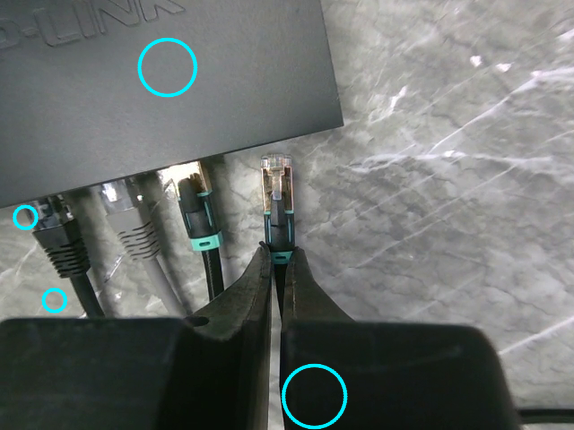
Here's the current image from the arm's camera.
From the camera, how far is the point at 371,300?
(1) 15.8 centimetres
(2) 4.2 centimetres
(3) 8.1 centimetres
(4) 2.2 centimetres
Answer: (1) 15.8 centimetres
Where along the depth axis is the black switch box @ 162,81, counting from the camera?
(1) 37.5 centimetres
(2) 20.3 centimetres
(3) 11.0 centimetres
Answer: (3) 11.0 centimetres
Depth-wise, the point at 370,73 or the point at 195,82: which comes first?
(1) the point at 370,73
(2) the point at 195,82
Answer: (2) the point at 195,82
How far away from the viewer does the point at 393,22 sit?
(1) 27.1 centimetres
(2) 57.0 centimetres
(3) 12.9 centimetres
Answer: (3) 12.9 centimetres
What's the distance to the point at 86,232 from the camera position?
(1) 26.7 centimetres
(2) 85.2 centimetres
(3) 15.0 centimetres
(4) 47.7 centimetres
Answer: (3) 15.0 centimetres
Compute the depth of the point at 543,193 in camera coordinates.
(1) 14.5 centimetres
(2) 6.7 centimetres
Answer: (1) 14.5 centimetres
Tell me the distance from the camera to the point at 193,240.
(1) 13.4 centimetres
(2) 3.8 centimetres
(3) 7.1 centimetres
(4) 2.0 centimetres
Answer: (1) 13.4 centimetres
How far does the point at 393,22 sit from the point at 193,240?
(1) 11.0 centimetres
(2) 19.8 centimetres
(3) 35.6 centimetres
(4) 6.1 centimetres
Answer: (1) 11.0 centimetres
